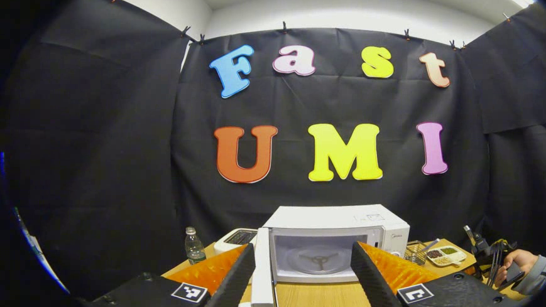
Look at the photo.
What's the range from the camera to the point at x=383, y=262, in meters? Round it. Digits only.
0.09
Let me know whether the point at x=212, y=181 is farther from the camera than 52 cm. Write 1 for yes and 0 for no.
1
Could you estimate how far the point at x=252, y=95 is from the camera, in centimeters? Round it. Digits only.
96
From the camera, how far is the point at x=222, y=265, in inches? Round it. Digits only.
4
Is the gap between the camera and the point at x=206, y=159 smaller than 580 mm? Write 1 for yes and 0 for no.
0
